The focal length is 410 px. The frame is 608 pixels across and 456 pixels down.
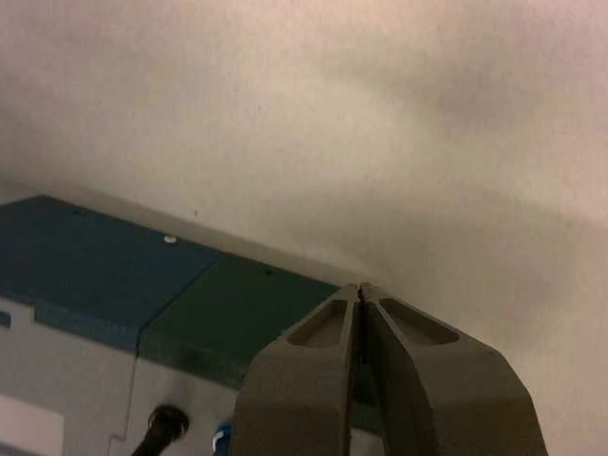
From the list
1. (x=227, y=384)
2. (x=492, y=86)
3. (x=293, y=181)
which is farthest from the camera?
(x=293, y=181)

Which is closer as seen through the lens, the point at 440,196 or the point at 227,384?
the point at 227,384

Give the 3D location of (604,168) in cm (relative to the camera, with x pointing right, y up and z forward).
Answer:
(13.2, 2.6, 16.7)

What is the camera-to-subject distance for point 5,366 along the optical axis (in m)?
0.153

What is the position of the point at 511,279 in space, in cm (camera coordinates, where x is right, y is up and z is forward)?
(10.1, -2.5, 18.8)

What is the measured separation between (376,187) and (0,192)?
20.0 centimetres

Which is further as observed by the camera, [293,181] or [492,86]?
[293,181]

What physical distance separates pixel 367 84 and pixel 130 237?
0.444 feet

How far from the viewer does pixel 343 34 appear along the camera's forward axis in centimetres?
17.4

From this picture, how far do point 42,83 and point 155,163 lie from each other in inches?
2.70

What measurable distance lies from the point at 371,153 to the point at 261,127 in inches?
2.11

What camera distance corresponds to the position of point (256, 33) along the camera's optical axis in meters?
0.182

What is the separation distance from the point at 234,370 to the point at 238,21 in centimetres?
14.7

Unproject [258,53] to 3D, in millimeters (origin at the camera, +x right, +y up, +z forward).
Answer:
(-20, 79, 185)

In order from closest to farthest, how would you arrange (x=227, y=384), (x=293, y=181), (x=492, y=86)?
(x=227, y=384) < (x=492, y=86) < (x=293, y=181)

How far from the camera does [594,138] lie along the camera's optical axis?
164 mm

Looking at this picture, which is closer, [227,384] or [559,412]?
[227,384]

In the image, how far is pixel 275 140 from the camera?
7.65 inches

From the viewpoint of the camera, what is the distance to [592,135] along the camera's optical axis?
0.164 metres

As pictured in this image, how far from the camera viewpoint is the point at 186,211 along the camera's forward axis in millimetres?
214

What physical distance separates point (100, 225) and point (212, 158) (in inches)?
2.60

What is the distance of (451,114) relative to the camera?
174mm

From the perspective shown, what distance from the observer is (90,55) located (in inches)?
7.97
